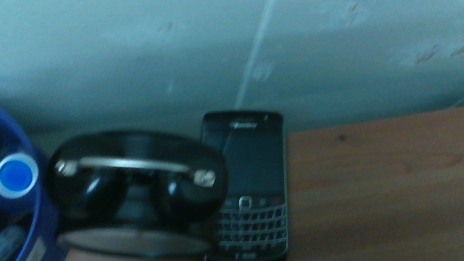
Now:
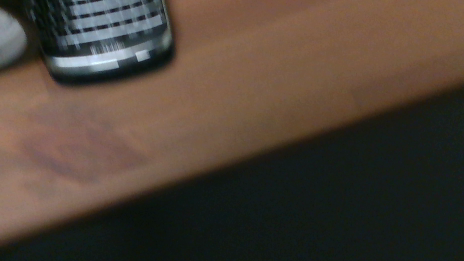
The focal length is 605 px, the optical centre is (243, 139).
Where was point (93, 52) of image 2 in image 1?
[236, 255]
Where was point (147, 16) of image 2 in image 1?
[275, 236]
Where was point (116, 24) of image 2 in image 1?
[254, 237]
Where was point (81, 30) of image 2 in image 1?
[231, 243]
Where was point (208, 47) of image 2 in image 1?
out of view
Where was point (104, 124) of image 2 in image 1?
out of view
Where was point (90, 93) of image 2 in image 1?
out of view
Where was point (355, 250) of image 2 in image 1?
out of view
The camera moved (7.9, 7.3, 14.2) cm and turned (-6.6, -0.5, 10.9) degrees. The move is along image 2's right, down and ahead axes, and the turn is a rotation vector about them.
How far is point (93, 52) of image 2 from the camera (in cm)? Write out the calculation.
Match in image 1: (236, 255)
Lens distortion: small
Corrected for the turn = (236, 255) rotated by (6.6, 0.5, -10.9) degrees = (256, 183)
Disparity in x = 256 - 93 = 163 px
Pixels from centre = 256 - 243 = 13 px
Depth = (focal length * move right - pixels from centre * move ahead) / disparity = (605 * 7.9 - 13 * 14.2) / 163 = (4779.5 - 184.6) / 163 = 4594.9 / 163 = 28.2 cm
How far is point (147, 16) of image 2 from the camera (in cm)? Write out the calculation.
Match in image 1: (275, 236)
Lens distortion: small
Corrected for the turn = (275, 236) rotated by (6.6, 0.5, -10.9) degrees = (291, 158)
Disparity in x = 291 - 147 = 144 px
Pixels from centre = 291 - 243 = 48 px
Depth = (focal length * move right - pixels from centre * move ahead) / disparity = (605 * 7.9 - 48 * 14.2) / 144 = (4779.5 - 681.6) / 144 = 4097.9 / 144 = 28.5 cm
